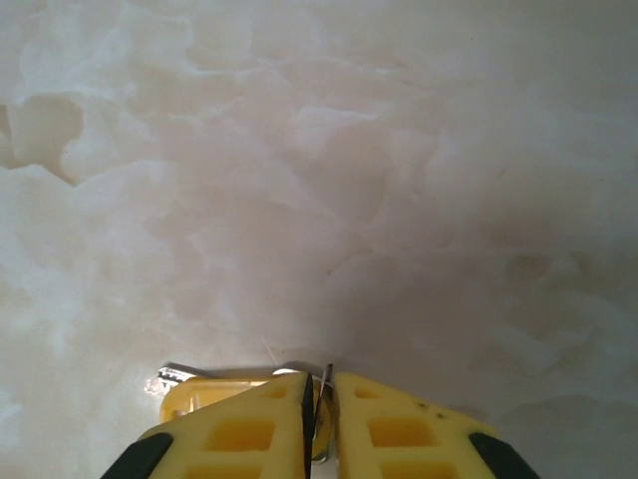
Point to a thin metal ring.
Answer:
(324, 381)

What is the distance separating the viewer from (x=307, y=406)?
82 mm

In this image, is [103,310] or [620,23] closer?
[620,23]

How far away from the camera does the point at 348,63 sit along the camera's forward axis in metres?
0.104

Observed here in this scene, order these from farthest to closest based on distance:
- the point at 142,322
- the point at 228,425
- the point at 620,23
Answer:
the point at 142,322 → the point at 620,23 → the point at 228,425

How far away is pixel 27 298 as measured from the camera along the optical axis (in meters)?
0.123

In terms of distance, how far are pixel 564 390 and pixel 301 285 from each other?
0.221 ft

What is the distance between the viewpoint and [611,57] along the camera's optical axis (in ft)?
0.298

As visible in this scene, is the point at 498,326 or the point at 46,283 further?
the point at 46,283

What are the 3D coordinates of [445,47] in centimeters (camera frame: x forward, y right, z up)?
(9.9, 3.2, 5.0)

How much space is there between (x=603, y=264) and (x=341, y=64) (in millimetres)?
81

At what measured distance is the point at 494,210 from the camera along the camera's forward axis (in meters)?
0.095

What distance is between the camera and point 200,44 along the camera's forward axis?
0.374ft

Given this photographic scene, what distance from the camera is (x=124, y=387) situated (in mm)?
114

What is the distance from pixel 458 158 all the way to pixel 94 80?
112 mm

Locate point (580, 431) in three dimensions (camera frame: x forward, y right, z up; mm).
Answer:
(89, 60, -43)

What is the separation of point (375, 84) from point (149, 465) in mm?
96

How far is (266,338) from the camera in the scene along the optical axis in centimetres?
10.6
